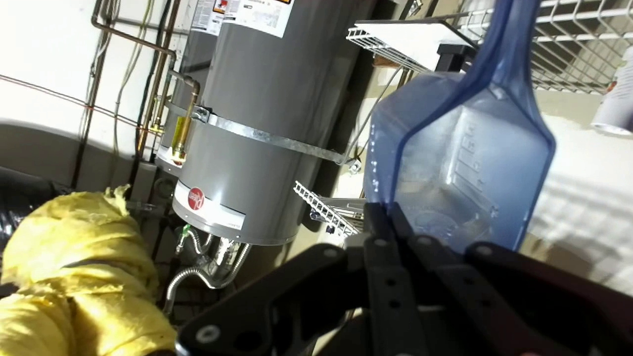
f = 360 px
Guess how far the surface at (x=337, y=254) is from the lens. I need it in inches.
4.6 in
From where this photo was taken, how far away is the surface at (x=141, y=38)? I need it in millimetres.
1845 mm
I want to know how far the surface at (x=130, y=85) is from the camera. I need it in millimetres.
1900 mm
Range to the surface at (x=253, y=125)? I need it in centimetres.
114.2 cm
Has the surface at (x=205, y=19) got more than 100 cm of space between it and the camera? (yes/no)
yes
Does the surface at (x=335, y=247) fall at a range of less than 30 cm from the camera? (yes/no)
yes
